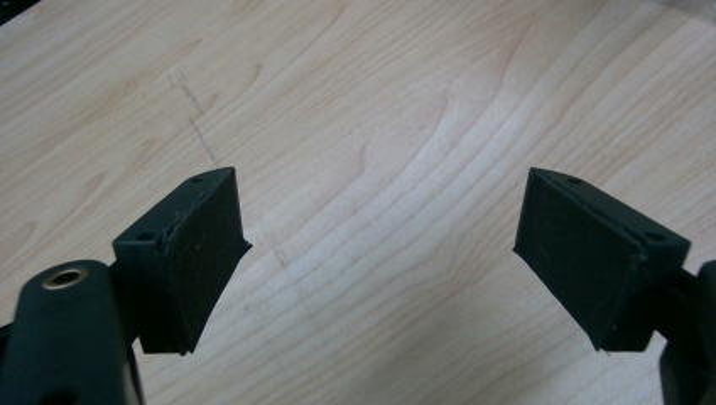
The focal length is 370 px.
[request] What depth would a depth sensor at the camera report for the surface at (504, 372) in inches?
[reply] 5.1 in.
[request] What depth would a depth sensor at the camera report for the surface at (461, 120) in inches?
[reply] 6.9 in.
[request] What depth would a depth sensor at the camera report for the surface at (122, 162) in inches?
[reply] 8.6 in.
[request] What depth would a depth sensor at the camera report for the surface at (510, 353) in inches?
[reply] 5.2 in.
